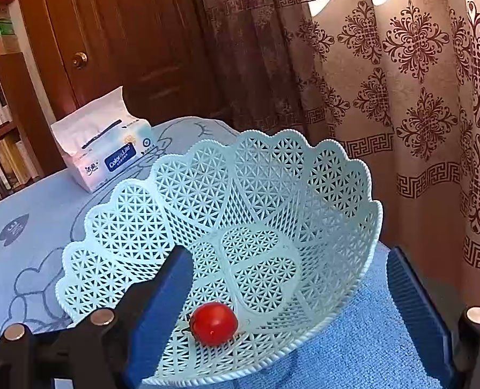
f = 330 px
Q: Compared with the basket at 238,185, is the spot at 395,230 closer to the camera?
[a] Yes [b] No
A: [b] No
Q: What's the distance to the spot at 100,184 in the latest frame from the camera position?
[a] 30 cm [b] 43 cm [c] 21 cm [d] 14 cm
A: [b] 43 cm
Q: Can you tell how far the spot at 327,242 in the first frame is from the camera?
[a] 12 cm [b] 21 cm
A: [b] 21 cm
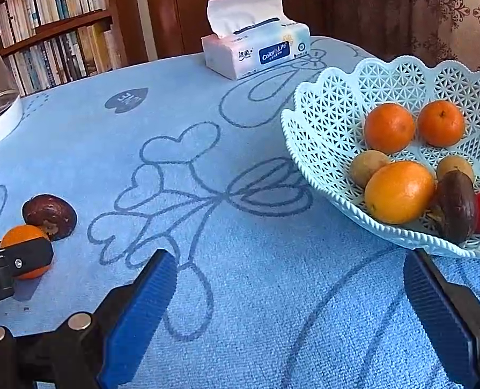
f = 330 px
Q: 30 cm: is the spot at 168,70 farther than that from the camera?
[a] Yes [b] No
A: [a] Yes
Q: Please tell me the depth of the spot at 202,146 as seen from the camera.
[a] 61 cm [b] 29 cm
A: [b] 29 cm
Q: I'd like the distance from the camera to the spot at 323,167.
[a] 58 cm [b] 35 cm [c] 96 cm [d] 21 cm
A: [d] 21 cm
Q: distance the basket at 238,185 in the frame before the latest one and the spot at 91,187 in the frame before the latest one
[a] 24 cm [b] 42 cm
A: [a] 24 cm
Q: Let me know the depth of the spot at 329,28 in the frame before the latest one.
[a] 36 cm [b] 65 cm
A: [b] 65 cm
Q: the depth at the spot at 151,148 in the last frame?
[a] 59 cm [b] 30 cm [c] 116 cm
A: [b] 30 cm
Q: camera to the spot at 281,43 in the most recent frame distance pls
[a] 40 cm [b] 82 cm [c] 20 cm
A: [a] 40 cm
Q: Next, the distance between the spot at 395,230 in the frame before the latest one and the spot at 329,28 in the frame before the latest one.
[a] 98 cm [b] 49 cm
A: [b] 49 cm
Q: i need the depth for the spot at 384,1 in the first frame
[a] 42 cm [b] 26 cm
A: [a] 42 cm
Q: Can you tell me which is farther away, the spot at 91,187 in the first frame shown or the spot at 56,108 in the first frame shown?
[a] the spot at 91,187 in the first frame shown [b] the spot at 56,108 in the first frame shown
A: [b] the spot at 56,108 in the first frame shown
